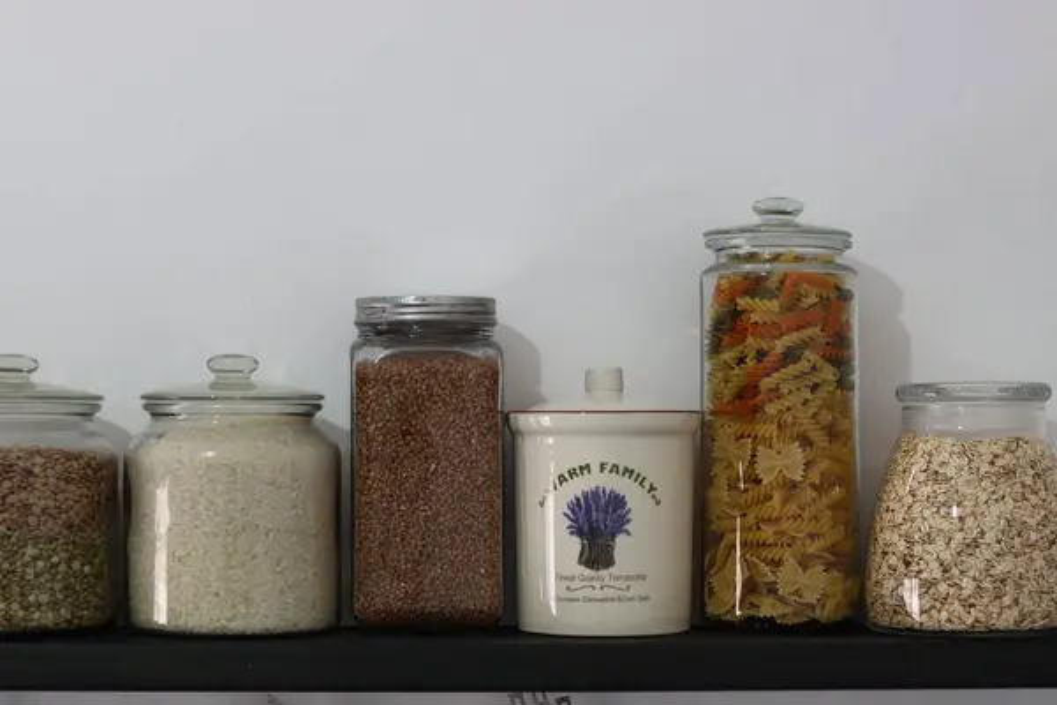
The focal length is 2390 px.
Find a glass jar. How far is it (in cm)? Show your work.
Pixel: (779, 423)
Edge pixels: (776, 198), (783, 624)
Span in the image = √((783 - 776)² + (624 - 198)²) = 426 px
True span ≈ 30.3 cm
Depth = focal length · true span / span in the image = 2390 · 30.3 / 426 = 170.0 cm
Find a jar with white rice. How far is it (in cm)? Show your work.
Pixel: (233, 510)
Edge pixels: (229, 355), (233, 633)
Span in the image = √((233 - 229)² + (633 - 355)²) = 278 px
True span ≈ 19.2 cm
Depth = focal length · true span / span in the image = 2390 · 19.2 / 278 = 165.1 cm
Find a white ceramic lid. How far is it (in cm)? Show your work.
Pixel: (603, 397)
Edge pixels: (511, 411), (696, 411)
Span in the image = 696 - 511 = 185 px
True span ≈ 13.1 cm
Depth = focal length · true span / span in the image = 2390 · 13.1 / 185 = 169.2 cm
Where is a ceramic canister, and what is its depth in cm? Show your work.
Pixel: (605, 513)
Edge pixels: (605, 369), (605, 633)
Span in the image = 633 - 369 = 264 px
True span ≈ 18.4 cm
Depth = focal length · true span / span in the image = 2390 · 18.4 / 264 = 166.6 cm
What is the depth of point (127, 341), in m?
1.793
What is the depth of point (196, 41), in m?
1.807
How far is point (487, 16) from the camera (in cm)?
180.9
